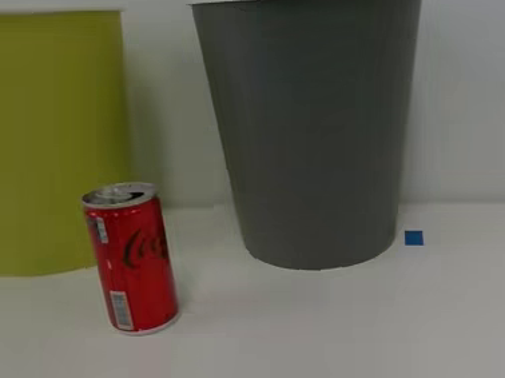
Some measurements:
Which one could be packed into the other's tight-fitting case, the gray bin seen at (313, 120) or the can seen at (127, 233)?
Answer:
The can.
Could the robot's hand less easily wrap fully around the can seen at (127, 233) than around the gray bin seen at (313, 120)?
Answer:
No.
